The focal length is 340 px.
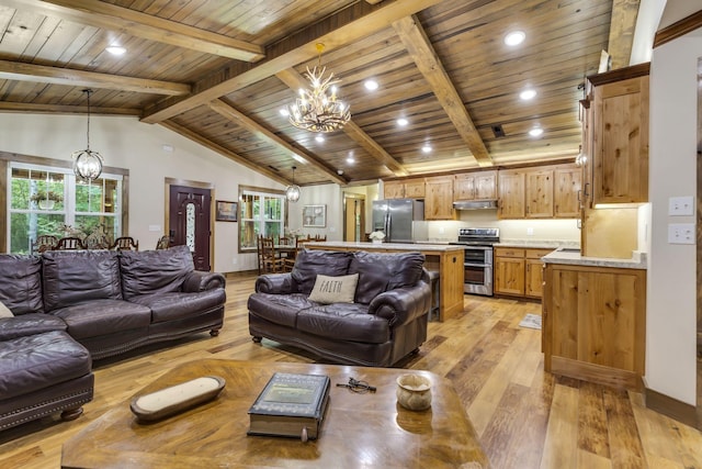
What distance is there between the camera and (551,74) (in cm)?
420

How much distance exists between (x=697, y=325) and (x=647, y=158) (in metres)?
1.17

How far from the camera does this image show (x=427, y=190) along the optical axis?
709 cm

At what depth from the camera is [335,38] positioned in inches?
145

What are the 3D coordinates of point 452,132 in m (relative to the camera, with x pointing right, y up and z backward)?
(1.73, 1.74, -5.77)

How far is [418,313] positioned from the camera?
3.00 m

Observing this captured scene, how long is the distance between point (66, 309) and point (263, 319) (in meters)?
1.65

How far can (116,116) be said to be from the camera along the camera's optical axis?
616 cm

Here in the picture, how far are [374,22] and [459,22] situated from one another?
96 cm

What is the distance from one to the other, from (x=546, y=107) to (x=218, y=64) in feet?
15.3

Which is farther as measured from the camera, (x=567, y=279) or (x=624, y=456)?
(x=567, y=279)

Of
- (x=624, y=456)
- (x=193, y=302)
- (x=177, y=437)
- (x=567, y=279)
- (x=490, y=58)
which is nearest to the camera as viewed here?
(x=177, y=437)

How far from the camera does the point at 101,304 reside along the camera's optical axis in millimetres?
3018

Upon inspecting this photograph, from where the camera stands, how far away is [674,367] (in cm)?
219

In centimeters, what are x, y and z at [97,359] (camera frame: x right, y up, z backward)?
(-216, -106, -287)

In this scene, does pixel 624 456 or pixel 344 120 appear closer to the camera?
pixel 624 456

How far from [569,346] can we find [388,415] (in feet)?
7.25

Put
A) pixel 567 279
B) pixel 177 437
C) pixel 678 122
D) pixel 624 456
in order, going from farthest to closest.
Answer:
pixel 567 279 > pixel 678 122 > pixel 624 456 > pixel 177 437

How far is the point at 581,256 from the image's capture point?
2961 millimetres

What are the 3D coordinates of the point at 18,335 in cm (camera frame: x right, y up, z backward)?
(-234, -71, -237)

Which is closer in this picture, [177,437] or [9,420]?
[177,437]

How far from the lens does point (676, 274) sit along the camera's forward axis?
219 centimetres

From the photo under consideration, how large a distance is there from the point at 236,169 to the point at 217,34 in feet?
15.3
